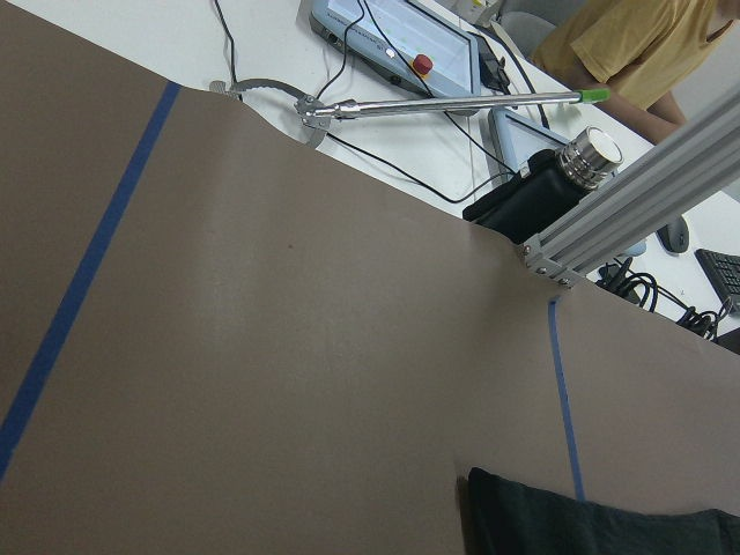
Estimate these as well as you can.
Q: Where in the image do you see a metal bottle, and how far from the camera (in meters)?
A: (590, 156), 0.51 metres
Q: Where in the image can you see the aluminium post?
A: (624, 195)
